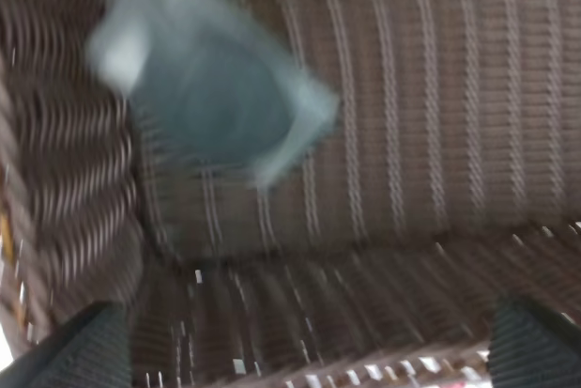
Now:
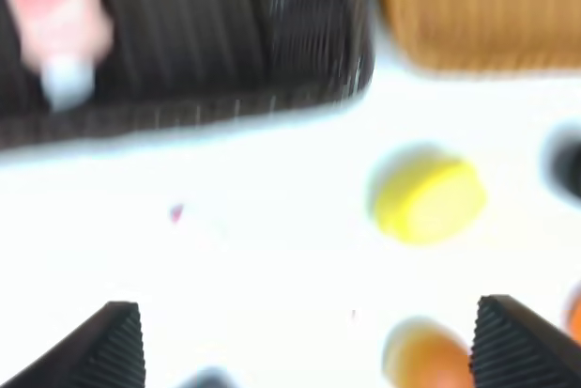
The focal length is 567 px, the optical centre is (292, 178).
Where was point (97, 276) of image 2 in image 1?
out of view
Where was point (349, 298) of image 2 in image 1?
out of view
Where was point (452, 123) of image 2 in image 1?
out of view
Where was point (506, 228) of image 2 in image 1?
out of view
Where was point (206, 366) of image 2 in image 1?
out of view
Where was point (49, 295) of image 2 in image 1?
out of view
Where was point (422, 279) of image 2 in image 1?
out of view
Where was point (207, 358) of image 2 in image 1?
out of view
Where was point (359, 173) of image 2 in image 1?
out of view
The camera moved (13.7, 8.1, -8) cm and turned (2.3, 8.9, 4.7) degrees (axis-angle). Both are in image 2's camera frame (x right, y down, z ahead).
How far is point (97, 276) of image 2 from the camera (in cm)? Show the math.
Same point in image 1: out of view, so can't triangulate
Depth by eye ~ 36.2 cm
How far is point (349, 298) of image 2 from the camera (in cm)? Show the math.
Same point in image 1: out of view, so can't triangulate
Depth by eye ~ 42.7 cm
